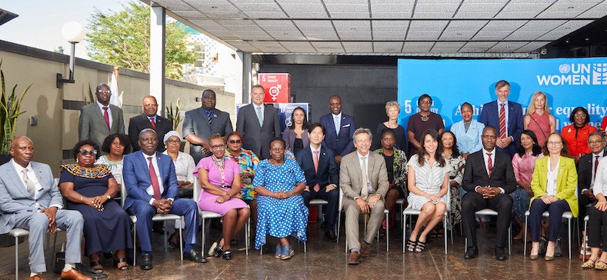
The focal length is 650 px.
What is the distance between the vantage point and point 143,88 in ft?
44.3

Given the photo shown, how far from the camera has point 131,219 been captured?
563 centimetres

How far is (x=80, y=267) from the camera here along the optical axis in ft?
17.0

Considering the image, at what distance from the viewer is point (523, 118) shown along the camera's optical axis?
302 inches

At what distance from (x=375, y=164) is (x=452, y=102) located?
2.49 meters

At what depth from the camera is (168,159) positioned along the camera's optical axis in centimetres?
589

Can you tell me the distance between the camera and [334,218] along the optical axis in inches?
272

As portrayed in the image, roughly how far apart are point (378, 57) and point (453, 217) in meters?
10.5

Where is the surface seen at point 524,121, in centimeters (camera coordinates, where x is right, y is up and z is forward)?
(262, 22, 754)

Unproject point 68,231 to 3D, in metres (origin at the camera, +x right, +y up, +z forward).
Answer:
(-1.78, -0.69, 5.16)

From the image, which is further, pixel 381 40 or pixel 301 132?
pixel 381 40

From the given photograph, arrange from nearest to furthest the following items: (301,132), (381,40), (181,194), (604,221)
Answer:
(604,221) < (181,194) < (301,132) < (381,40)

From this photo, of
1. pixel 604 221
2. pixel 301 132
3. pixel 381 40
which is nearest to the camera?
pixel 604 221

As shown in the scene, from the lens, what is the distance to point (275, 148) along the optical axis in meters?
6.04

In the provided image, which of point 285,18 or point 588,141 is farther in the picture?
point 285,18

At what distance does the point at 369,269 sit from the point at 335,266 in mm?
307

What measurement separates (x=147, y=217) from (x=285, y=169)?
1.28 m

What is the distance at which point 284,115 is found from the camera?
1023cm

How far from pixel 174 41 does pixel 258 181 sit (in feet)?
85.3

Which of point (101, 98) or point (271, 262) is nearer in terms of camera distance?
point (271, 262)

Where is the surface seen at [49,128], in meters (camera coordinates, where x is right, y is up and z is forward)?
(-3.32, 0.16, 8.90)

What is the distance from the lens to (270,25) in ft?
36.1

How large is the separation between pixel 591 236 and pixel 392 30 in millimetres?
6730
